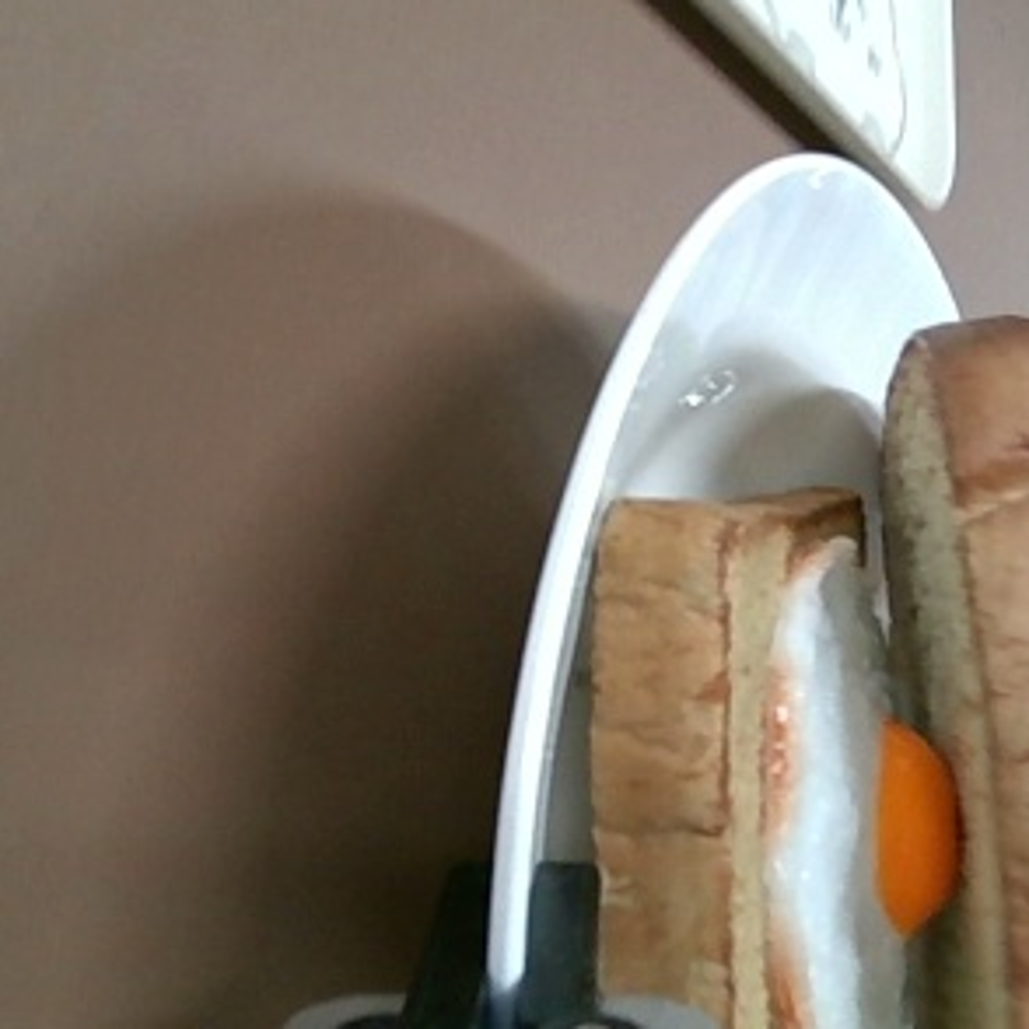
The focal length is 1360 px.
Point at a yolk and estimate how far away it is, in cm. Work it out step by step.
Location: (922, 831)
Edges: (918, 736), (918, 929)
Size in pixels = 929 - 736 = 193 px
Physical size: about 2.8 cm
Distance = focal length * physical size / size in pixels = 1360 * 2.8 / 193 = 19.7 cm
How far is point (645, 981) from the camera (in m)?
0.17
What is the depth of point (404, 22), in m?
0.22
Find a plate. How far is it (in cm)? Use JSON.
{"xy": [750, 369], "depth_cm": 23.4}
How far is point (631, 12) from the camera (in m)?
0.29
